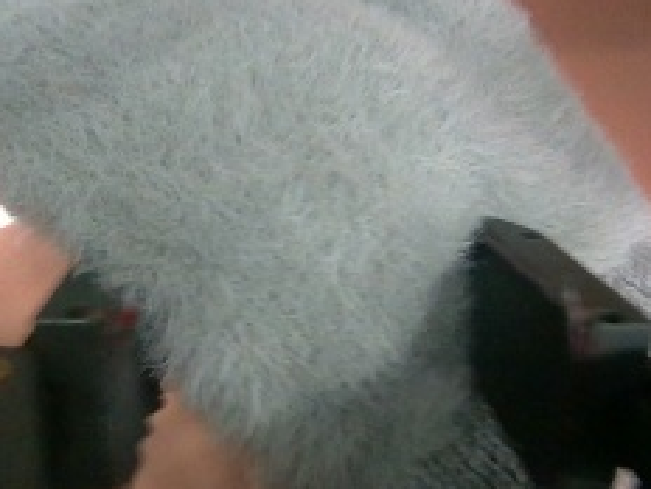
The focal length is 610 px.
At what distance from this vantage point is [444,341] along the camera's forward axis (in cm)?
9.4

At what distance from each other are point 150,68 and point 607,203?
0.08 meters

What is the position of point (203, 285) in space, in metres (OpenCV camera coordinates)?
(-0.017, 0.006, 0.085)

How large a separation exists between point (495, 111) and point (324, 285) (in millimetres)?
46

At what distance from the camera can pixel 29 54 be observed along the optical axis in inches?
3.17

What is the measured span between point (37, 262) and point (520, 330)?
120 millimetres

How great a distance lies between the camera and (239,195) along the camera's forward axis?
87 millimetres

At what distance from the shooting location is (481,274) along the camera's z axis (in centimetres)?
9.5

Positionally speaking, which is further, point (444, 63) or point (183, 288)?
point (444, 63)

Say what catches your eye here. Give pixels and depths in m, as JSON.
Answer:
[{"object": "mitten", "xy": [225, 144], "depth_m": 0.088}]

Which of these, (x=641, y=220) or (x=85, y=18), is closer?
(x=85, y=18)

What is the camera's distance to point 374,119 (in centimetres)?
9.6

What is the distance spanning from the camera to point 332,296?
0.290 ft

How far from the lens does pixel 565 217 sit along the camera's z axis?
10.5cm

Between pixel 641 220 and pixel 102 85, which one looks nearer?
pixel 102 85

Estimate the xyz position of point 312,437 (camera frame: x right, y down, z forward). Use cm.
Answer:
(-0.2, 2.6, 8.4)

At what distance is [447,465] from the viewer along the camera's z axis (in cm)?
9.0
